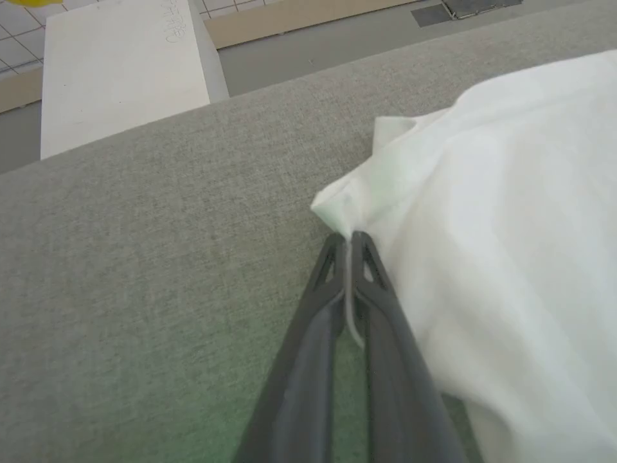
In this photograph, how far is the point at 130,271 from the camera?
0.110m

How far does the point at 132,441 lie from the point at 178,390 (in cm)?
1.8

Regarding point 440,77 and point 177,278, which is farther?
point 440,77

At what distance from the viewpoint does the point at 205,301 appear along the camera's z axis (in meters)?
0.103

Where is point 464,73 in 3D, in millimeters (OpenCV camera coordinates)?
(71, -72, 134)

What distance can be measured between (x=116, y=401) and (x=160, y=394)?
14 millimetres

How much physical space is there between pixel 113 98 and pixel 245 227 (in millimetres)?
418

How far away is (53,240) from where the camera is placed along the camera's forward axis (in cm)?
12.0

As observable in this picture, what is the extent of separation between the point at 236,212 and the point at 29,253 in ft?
0.251

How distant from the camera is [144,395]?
3.78 inches

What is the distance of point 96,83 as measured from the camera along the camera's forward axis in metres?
0.428

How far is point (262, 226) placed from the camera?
10.9 centimetres

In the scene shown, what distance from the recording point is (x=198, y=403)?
93mm

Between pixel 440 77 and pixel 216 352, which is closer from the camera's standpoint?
pixel 216 352

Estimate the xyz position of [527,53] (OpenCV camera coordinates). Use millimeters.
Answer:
(103, -84, 134)

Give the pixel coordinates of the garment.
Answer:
(571, 226)

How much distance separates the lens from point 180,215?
0.115 metres
